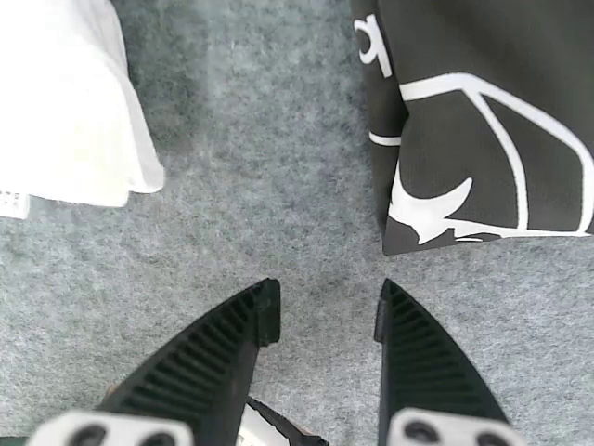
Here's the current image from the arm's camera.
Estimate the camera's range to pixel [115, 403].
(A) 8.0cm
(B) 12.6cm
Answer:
A
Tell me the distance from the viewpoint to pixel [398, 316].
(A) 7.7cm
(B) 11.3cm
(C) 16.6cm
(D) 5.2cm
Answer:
B
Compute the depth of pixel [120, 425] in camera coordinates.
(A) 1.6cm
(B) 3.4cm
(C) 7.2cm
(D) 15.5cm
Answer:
C
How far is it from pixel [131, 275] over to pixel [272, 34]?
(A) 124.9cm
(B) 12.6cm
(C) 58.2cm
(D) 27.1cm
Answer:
B
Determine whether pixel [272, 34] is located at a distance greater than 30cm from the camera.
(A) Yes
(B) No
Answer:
B
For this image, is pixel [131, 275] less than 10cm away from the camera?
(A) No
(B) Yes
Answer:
A
